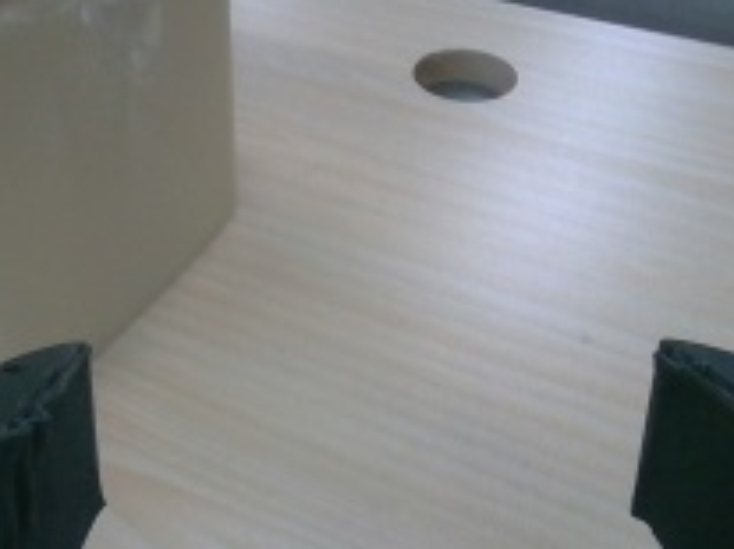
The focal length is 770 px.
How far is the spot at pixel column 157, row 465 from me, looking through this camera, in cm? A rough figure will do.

Somewhere near 22cm.

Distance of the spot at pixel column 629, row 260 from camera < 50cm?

Yes

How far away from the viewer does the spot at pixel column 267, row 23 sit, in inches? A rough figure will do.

Its depth is about 17in.

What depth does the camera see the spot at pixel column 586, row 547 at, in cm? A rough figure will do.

Maybe 21cm.

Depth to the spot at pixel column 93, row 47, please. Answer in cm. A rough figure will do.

I'd estimate 19cm.

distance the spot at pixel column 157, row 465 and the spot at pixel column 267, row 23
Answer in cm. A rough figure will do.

28cm

